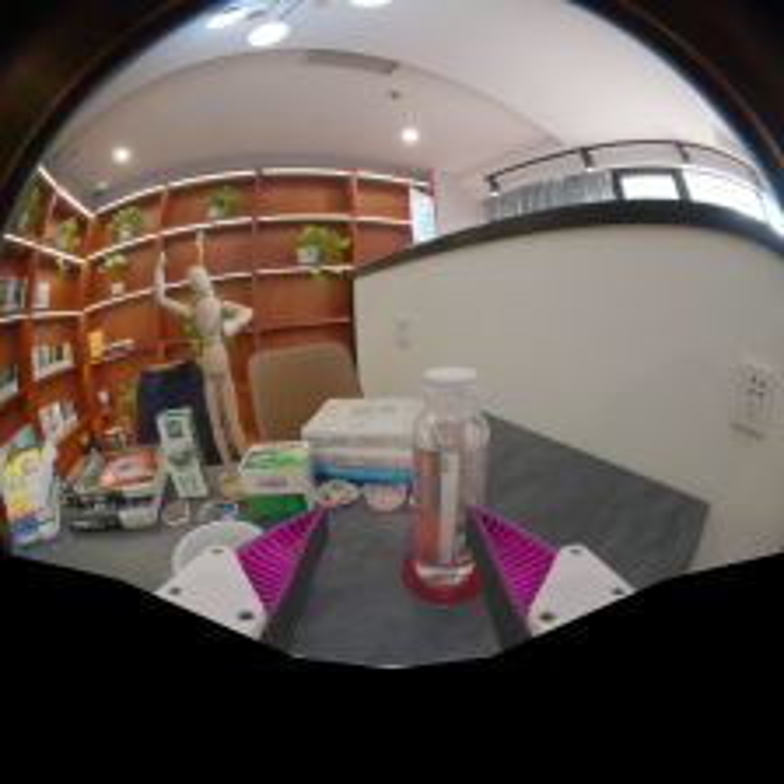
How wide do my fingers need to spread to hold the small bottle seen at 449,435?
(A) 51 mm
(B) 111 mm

A

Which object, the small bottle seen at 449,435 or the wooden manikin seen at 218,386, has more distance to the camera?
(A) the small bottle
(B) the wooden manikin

B

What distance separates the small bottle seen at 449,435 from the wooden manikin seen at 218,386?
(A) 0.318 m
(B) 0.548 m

A

